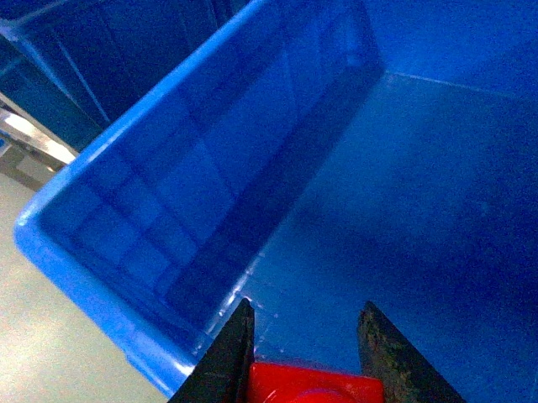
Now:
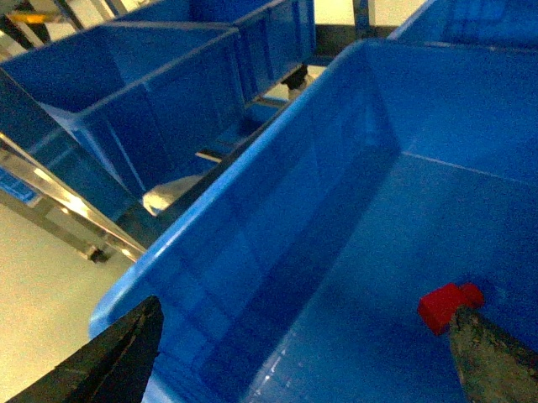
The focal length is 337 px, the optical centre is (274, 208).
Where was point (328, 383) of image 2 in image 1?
[298, 301]
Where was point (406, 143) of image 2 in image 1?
[391, 62]
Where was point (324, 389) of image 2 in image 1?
[295, 307]
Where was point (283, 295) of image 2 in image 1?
[254, 219]
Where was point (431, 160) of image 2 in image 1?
[416, 77]
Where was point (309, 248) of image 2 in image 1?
[283, 171]
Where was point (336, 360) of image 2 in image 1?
[308, 279]
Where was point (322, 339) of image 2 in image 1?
[294, 260]
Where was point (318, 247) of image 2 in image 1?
[292, 169]
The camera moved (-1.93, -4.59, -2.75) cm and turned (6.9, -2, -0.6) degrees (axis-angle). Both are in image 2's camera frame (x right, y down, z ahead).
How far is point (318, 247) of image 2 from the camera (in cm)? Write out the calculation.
Match in image 1: (292, 169)
Lens distortion: small
Without the rotation = (292, 169) rotated by (-6.9, 2, 0.6) degrees = (304, 210)
Shift in y = 210 - 247 = -37 px
Pixels from centre = 210 - 208 = 2 px
Depth = (focal length · move down - pixels from centre · move ahead) / shift = (337 · (-4.59) - 2 · (-2.75)) / (-37) = (-1546.83 - (-5.5)) / (-37) = -1541.33 / (-37) = 41.7 cm
